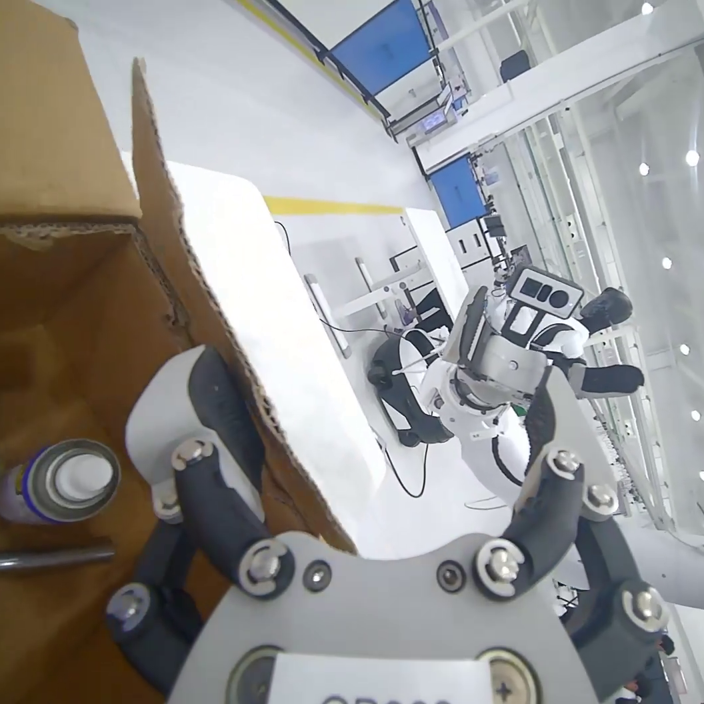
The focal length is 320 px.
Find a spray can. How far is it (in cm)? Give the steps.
Position in the image: (71, 480)
Edge pixels: (52, 444), (61, 523)
Apparent size = sqrt((61 - 52)^2 + (523 - 444)^2) = 80 px
Physical size ≈ 4.2 cm
Distance = focal length * physical size / apparent size = 320 * 4.2 / 80 = 16.8 cm
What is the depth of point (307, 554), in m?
0.06
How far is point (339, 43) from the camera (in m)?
2.86
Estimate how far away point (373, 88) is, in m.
3.72
